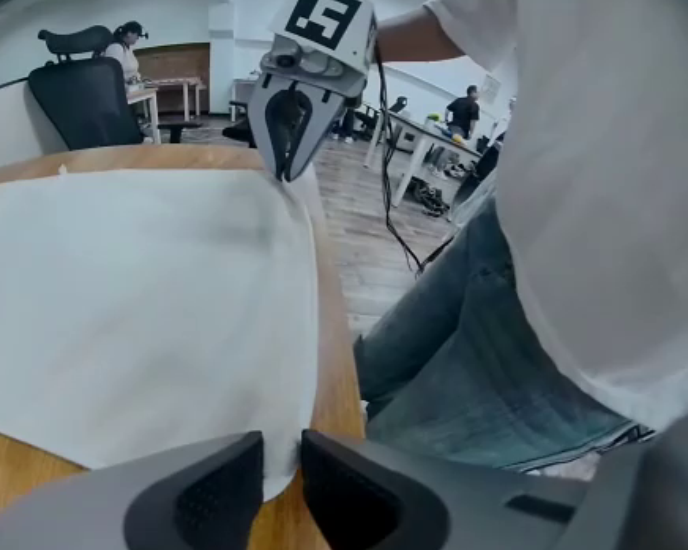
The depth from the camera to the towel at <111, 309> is ten centimetres.
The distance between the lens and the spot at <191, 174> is twenty-five centimetres.
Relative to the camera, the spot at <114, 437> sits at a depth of six centimetres.
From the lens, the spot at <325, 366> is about thirteen centimetres away.
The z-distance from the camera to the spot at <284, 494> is eight centimetres.
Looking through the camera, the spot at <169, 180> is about twenty-three centimetres away.
